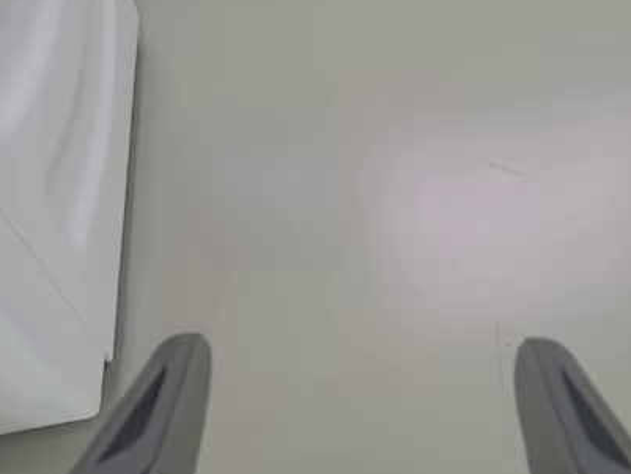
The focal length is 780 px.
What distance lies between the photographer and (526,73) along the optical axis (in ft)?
1.789

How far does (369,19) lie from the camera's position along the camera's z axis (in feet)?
2.015

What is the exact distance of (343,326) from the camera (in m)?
0.450

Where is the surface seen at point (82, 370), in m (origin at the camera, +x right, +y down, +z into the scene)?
(-0.122, 0.071, 0.407)

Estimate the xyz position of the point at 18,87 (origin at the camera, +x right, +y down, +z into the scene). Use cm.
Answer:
(-15.0, -7.6, 39.1)

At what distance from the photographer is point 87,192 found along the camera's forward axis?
0.461 m

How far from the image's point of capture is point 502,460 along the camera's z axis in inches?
15.08

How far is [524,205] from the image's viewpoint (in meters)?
0.475

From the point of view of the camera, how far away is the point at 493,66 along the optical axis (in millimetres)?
556

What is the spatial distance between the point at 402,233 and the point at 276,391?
127 mm

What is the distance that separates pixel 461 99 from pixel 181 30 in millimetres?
258

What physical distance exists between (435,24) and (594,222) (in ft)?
0.732

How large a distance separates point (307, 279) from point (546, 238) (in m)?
0.147

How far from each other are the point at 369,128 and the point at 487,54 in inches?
4.30

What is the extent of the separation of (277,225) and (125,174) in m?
0.115

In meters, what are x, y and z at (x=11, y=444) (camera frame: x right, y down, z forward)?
(-0.175, 0.120, 0.447)

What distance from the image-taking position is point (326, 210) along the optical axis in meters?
0.506

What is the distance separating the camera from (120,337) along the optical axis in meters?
0.477
